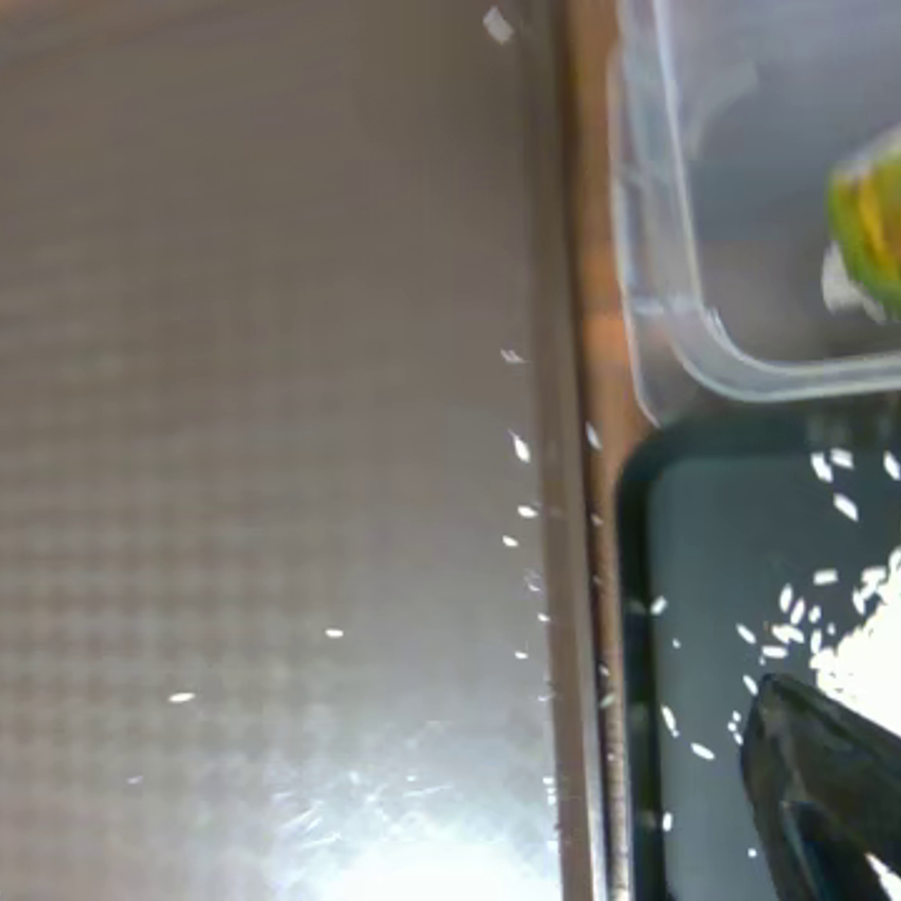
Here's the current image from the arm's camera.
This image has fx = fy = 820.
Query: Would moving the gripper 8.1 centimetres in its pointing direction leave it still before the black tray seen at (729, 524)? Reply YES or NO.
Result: YES
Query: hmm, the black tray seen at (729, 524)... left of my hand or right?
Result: Right
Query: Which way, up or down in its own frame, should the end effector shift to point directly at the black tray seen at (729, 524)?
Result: Down
